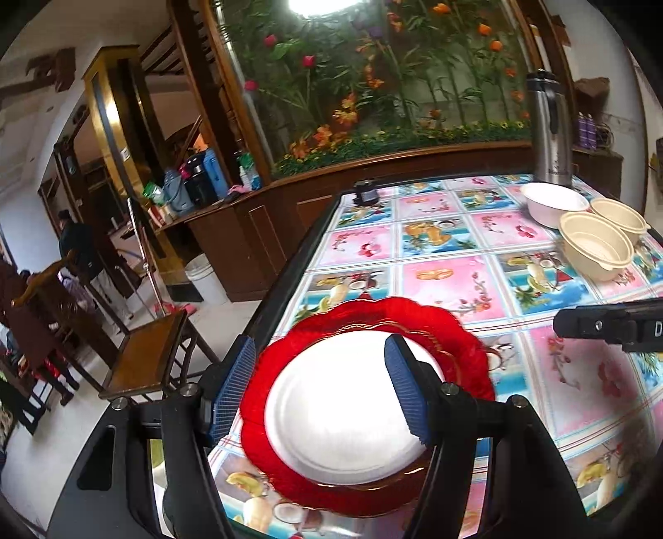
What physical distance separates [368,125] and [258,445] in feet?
4.78

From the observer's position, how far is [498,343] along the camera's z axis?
20.5 centimetres

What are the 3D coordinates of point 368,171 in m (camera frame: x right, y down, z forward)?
(0.269, -0.546, 1.293)

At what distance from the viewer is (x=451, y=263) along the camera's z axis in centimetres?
33.3

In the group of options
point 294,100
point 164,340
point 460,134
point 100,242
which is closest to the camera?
point 164,340

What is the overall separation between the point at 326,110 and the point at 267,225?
0.79m

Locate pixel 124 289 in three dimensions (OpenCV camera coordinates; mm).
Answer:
(-2596, 232, 2704)

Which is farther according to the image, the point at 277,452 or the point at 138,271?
the point at 138,271

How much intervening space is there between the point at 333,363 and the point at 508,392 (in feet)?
0.54

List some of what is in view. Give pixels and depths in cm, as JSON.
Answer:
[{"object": "red plates", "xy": [456, 344], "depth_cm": 18.7}]

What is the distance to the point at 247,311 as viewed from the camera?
5.679 feet

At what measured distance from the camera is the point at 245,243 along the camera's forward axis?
155.4 cm

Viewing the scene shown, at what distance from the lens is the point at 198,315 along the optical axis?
6.225 feet

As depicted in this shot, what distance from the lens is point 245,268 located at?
1674 millimetres

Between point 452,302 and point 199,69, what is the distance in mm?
1857

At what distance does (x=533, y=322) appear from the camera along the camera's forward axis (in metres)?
0.20

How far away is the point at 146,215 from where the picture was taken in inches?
68.10

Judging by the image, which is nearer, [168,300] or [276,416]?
[276,416]
